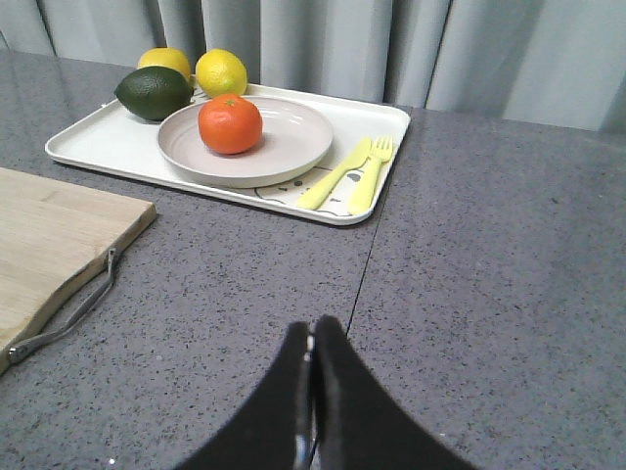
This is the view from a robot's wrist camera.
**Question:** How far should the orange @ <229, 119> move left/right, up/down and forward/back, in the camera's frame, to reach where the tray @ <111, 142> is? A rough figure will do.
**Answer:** 15 cm to the left, then 2 cm down, then 5 cm forward

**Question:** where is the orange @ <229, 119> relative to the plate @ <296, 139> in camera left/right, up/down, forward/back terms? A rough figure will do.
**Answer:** 7 cm to the left, then 1 cm up, then 7 cm back

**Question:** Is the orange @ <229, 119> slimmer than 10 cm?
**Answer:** yes

